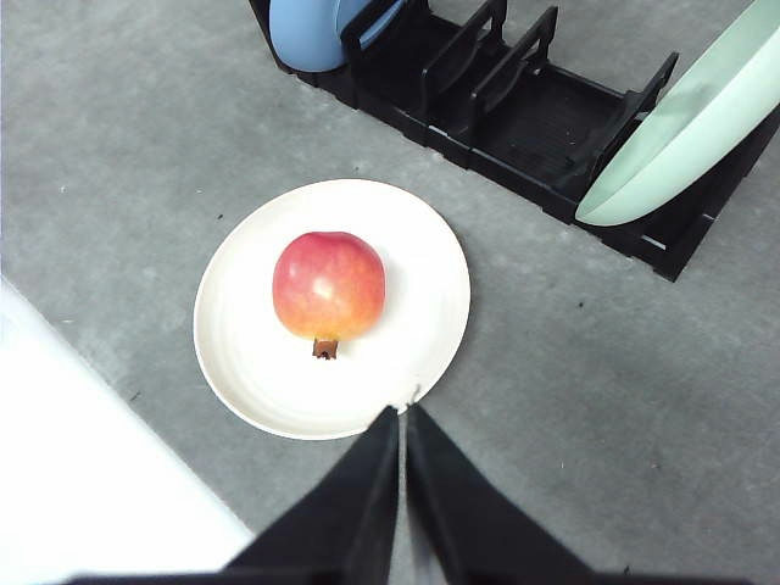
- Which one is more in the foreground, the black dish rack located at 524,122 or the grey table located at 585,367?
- The grey table is nearer the lens.
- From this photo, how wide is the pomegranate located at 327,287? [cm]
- Around 7.8 centimeters, I'd say.
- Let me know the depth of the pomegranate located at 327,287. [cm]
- Roughly 36.1 centimeters.
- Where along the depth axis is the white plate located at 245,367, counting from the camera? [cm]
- 39.9 centimeters, roughly.
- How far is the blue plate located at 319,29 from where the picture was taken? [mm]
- 412 millimeters, roughly.
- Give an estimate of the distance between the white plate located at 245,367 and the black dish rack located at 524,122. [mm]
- It comes to 296 millimeters.
